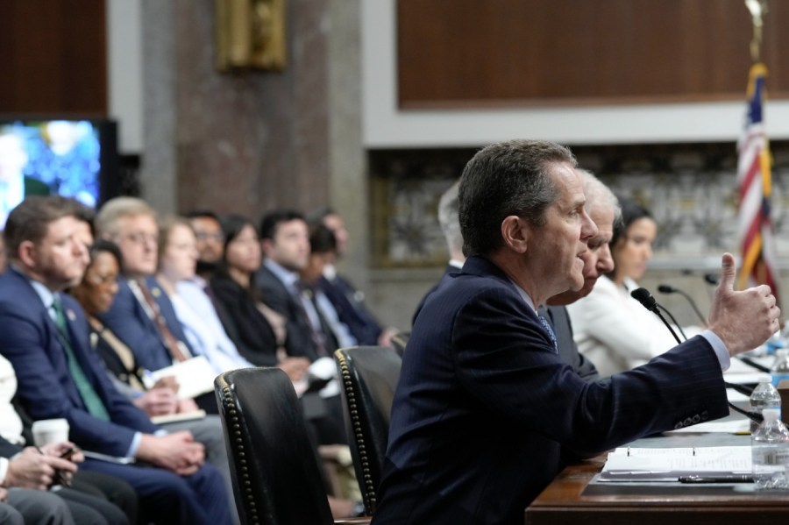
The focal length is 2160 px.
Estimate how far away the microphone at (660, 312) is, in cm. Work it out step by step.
Opposite edges: (631, 292), (762, 420)
Physical size parallel to the image plane ≈ 38.7 cm
Apparent size = √((762 - 631)² + (420 - 292)²) = 183 px
Depth = focal length × physical size / apparent size = 2160 × 38.7 / 183 = 456.8 cm
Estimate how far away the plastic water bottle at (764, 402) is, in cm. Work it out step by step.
Opposite edges: (769, 376), (753, 432)
Physical size parallel to the image plane ≈ 11.5 cm
Apparent size = √((769 - 753)² + (432 - 376)²) = 58 px
Depth = focal length × physical size / apparent size = 2160 × 11.5 / 58 = 428.3 cm
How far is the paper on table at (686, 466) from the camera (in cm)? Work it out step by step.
Opposite edges: (605, 464), (752, 463)
Physical size parallel to the image plane ≈ 27.3 cm
Apparent size = √((752 - 605)² + (464 - 463)²) = 147 px
Depth = focal length × physical size / apparent size = 2160 × 27.3 / 147 = 401.1 cm
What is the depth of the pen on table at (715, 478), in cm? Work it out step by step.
Opposite edges: (677, 478), (753, 478)
Physical size parallel to the image plane ≈ 12.6 cm
Apparent size = 753 - 677 = 76 px
Depth = focal length × physical size / apparent size = 2160 × 12.6 / 76 = 358.1 cm
